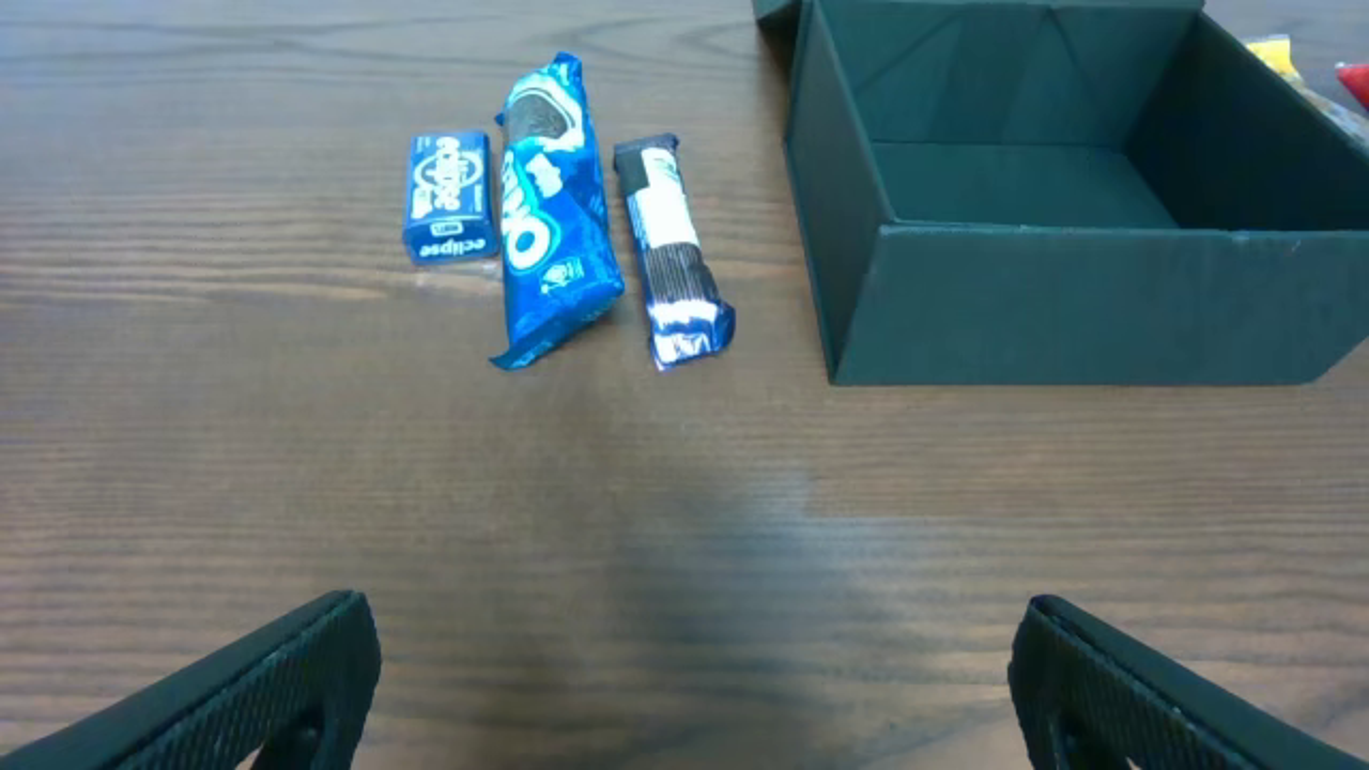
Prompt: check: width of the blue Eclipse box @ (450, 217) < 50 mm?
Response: Yes.

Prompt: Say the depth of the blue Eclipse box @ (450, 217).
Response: 30.4 cm.

